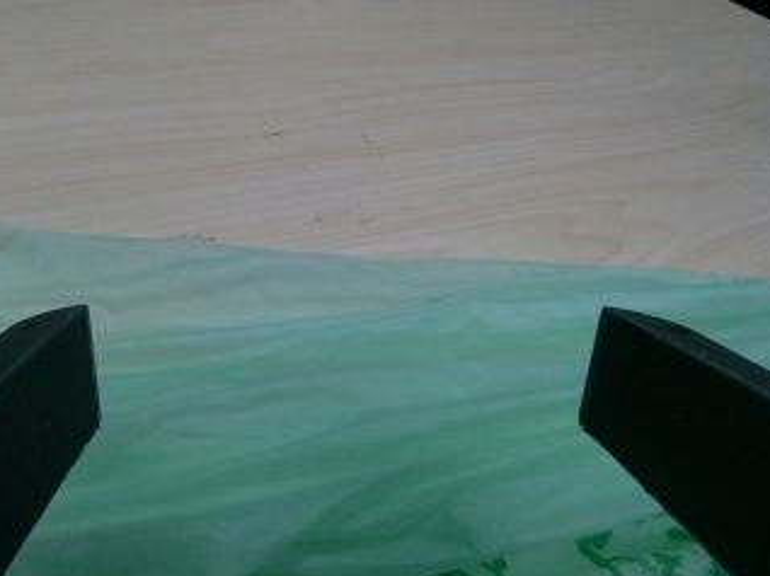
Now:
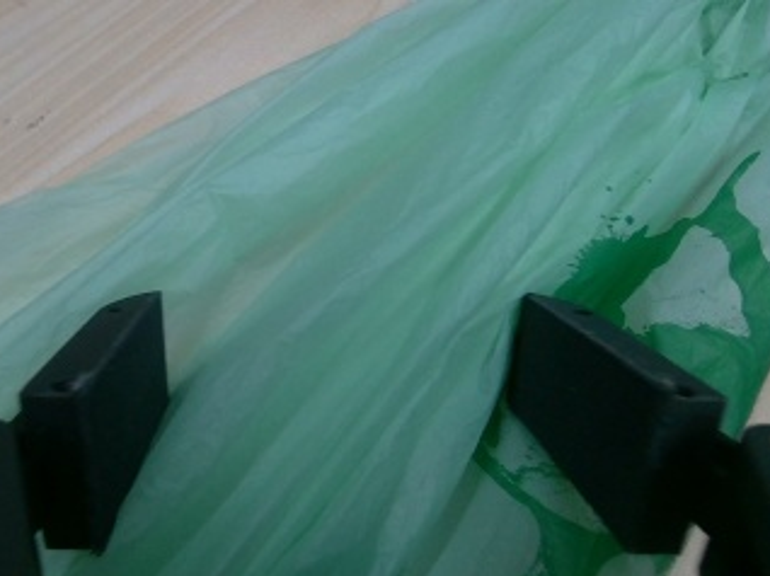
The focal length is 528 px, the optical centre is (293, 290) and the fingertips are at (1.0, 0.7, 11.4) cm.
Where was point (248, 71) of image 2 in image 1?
[504, 254]
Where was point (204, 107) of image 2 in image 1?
[472, 261]
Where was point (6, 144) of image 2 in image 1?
[344, 224]
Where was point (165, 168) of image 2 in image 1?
[433, 283]
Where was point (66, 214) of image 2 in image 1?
[367, 278]
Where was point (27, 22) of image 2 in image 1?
[379, 166]
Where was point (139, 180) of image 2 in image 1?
[416, 281]
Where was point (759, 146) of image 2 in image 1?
out of view
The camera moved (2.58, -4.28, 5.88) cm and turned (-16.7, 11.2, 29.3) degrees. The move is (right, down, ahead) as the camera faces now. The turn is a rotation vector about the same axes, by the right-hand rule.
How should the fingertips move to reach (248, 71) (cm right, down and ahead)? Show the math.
Same point in image 1: (504, 254)
Lens distortion: small
Corrected for the turn = (504, 254) rotated by (16.7, -11.2, -29.3) degrees = (323, 25)
Parallax in x = 323 − 248 = 75 px
Pixels from centre = 323 − 293 = 30 px
Depth = (focal length × move right − pixels from centre × move ahead) / parallax = (528 × 2.58 − 30 × 5.88) / 75 = (1362.24 − 176.4) / 75 = 1185.84 / 75 = 15.8 cm
Right of the camera = (x − centre x) × depth / focal length = (248 − 293) × 15.8 / 528 = -1.3 cm
Down from the camera = (y − centre y) × depth / focal length = (71 − 290) × 15.8 / 528 = -6.6 cm
From the fingertips = (right, down, depth) − fingertips = (-1.3, -6.6, 15.8) − (1.0, 0.7, 11.4) = (-2.3, -7.3, 4.4) cm
Between the fingers? no
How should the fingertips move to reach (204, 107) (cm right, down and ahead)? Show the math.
Same point in image 1: (472, 261)
Lens distortion: small
Corrected for the turn = (472, 261) rotated by (16.7, -11.2, -29.3) degrees = (298, 47)
Parallax in x = 298 − 204 = 94 px
Pixels from centre = 298 − 293 = 5 px
Depth = (focal length × move right − pixels from centre × move ahead) / parallax = (528 × 2.58 − 5 × 5.88) / 94 = (1362.24 − 29.4) / 94 = 1332.84 / 94 = 14.2 cm
Right of the camera = (x − centre x) × depth / focal length = (204 − 293) × 14.2 / 528 = -2.4 cm
Down from the camera = (y − centre y) × depth / focal length = (107 − 290) × 14.2 / 528 = -4.9 cm
From the fingertips = (right, down, depth) − fingertips = (-2.4, -4.9, 14.2) − (1.0, 0.7, 11.4) = (-3.4, -5.6, 2.8) cm
Between the fingers? no
